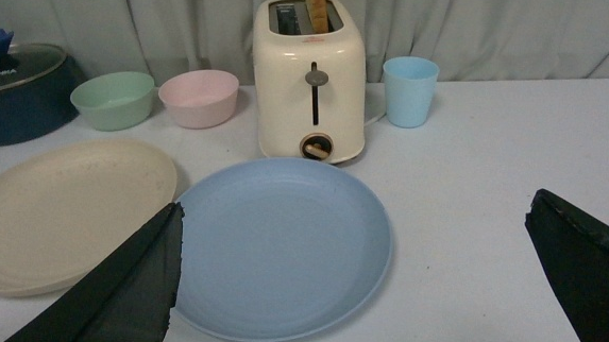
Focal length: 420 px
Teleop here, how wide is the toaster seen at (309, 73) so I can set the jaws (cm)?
Approximately 12.6cm
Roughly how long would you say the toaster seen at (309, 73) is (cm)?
Approximately 18.2cm
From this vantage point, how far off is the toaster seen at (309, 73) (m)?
Approximately 0.445m
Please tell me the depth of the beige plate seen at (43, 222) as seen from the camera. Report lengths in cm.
Approximately 45.3cm
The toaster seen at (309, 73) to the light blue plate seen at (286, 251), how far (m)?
Approximately 0.180m
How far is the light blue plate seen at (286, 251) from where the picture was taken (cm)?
Approximately 41.0cm
